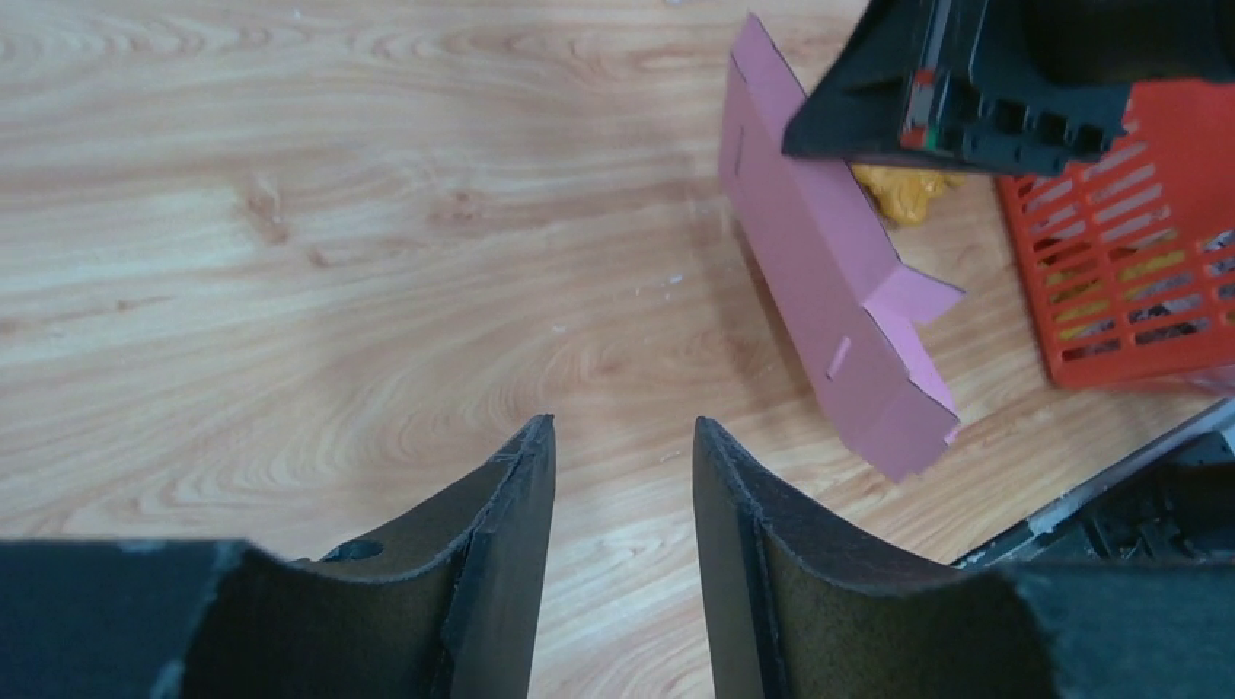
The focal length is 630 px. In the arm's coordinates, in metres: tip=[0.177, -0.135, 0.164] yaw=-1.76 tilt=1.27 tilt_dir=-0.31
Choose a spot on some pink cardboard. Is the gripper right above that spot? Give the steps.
Pink cardboard: at (851, 294)
Going straight down, the gripper lands at: (501, 505)
Gap right in the picture ≈ 0.099 m
Gap up in the picture ≈ 0.066 m
Picture right, in the arm's axes = (cos(yaw), sin(yaw)) = (cos(-1.76), sin(-1.76)) = (-0.188, -0.982)
Picture up, in the arm's axes = (-sin(yaw), cos(yaw)) = (0.982, -0.188)
Move = gap right × picture right + gap up × picture up = 0.099 × (-0.188, -0.982) + 0.066 × (0.982, -0.188) = (0.046, -0.110) m
Target = tip + move = (0.177, -0.135) + (0.046, -0.110) = (0.223, -0.245) m
Length of the move = √(0.046² + (-0.110)²) = 0.119 m
Lined up (within 0.02 m)? 0.119 ≥ 0.02, so no
